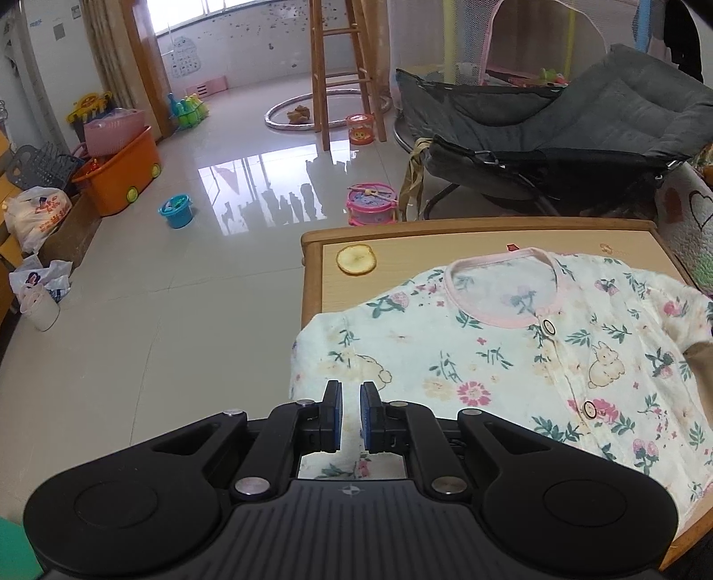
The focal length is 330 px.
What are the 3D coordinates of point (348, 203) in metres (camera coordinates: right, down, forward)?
(-0.012, -0.339, 1.044)

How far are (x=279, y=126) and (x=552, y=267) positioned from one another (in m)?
1.961

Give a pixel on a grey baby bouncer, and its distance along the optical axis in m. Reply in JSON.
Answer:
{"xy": [557, 130], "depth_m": 0.726}

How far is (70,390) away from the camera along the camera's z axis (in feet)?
2.589

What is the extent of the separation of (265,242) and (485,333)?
0.985 m

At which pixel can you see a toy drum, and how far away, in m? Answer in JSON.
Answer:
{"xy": [372, 203], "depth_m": 1.027}

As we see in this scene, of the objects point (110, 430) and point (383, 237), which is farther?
point (110, 430)

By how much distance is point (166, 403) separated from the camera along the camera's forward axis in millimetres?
754

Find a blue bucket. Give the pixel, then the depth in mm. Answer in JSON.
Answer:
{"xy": [177, 210], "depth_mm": 1181}

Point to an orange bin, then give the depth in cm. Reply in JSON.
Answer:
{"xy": [123, 179], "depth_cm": 138.2}

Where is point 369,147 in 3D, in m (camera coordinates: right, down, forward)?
(0.087, -0.792, 1.517)

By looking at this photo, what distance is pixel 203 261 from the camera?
1091 mm

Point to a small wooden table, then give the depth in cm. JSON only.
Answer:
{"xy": [446, 237], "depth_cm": 33.9}

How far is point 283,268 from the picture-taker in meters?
1.024

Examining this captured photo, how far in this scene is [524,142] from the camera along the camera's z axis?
30.92 inches

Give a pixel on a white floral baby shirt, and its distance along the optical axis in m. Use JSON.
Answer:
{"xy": [513, 353], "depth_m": 0.239}

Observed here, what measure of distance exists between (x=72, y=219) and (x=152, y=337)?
96.8cm

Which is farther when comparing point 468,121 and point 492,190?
point 468,121

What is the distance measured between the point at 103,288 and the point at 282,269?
0.796 metres

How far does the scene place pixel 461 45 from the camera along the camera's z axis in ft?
2.702

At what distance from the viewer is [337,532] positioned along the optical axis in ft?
0.156

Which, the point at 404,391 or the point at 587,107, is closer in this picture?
the point at 404,391

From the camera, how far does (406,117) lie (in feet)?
2.454
